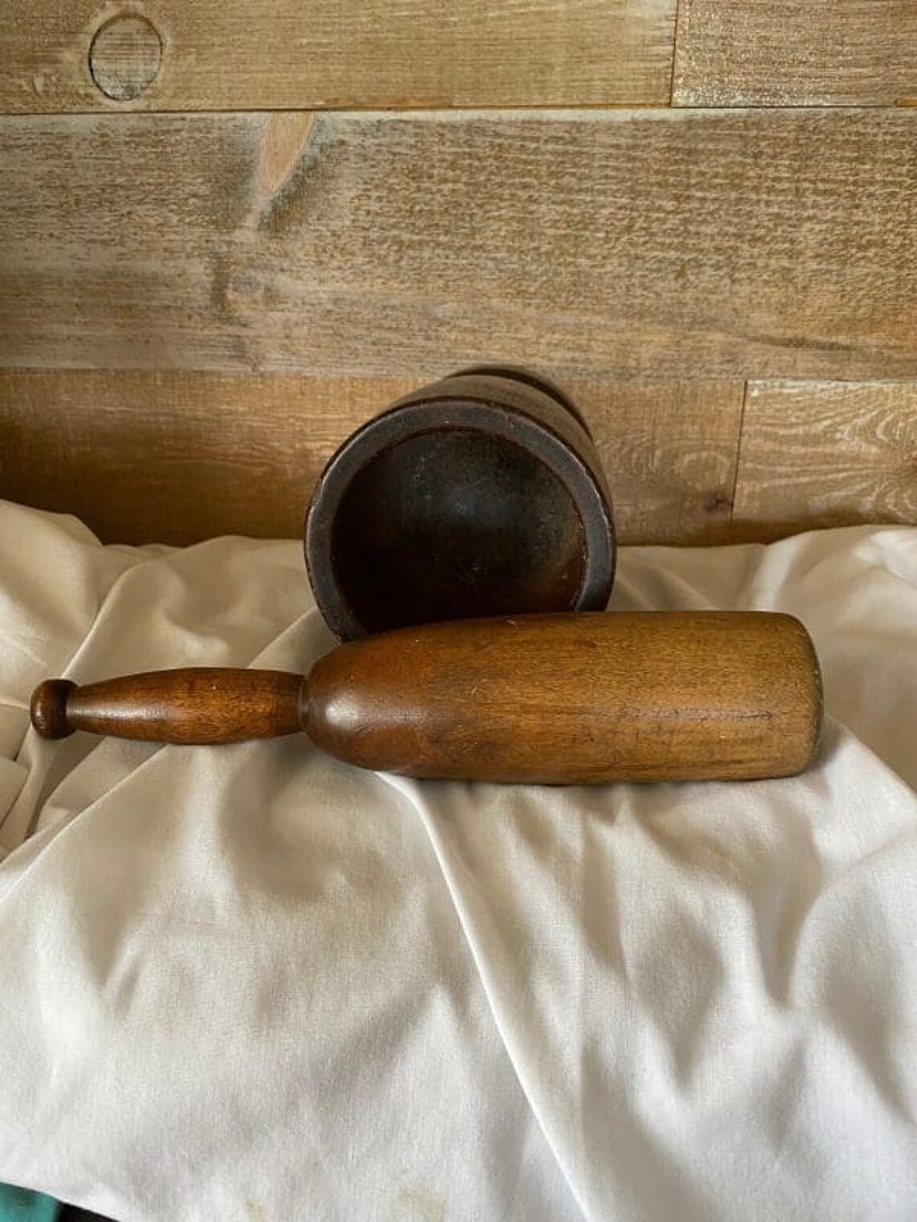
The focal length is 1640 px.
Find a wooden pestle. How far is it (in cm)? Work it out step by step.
Position in the image: (503, 697)
Edge pixels: (32, 709), (821, 697)
Size in pixels = √((821 - 32)² + (709 - 697)²) = 789 px
Physical size ≈ 27.0 cm
Distance = focal length · physical size / size in pixels = 1640 · 27.0 / 789 = 56.1 cm
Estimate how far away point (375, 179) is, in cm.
70.9
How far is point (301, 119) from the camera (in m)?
0.702
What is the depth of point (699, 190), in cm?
70.0
